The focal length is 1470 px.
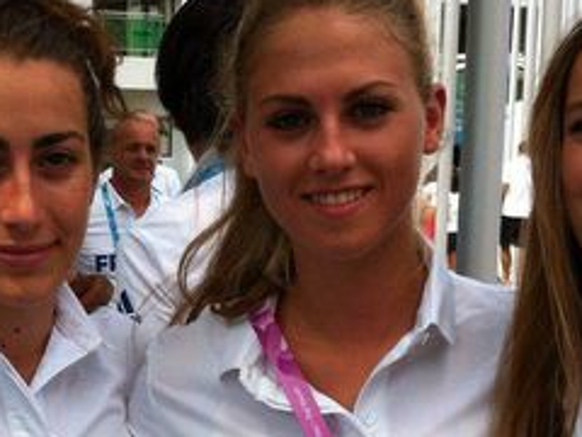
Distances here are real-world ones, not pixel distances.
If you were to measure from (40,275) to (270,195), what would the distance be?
0.35m

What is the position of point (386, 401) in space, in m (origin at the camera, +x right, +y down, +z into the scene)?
(0.13, 0.26, 2.08)

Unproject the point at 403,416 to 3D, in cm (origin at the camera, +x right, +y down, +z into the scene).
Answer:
(16, 28, 207)

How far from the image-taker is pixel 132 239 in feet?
11.8

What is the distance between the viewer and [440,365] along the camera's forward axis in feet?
7.02

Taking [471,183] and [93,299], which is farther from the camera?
[471,183]

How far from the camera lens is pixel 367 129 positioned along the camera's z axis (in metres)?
2.09

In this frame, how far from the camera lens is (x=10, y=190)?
201 centimetres

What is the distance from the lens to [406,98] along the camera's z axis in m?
2.13

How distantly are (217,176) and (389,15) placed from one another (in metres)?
1.31

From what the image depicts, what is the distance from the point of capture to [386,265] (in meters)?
2.19

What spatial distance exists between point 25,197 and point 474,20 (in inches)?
74.0

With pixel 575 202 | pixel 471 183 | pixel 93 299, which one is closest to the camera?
pixel 575 202

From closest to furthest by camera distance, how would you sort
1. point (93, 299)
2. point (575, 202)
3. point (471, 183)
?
point (575, 202)
point (93, 299)
point (471, 183)

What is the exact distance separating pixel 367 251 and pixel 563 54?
0.37m

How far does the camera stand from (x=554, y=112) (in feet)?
6.83

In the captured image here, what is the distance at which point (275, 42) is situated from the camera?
2153 mm

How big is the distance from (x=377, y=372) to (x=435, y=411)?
98mm

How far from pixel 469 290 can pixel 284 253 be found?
28 centimetres

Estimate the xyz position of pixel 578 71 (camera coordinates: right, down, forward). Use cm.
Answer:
(38, -19, 203)

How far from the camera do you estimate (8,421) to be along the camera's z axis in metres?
2.02

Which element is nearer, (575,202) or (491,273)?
(575,202)
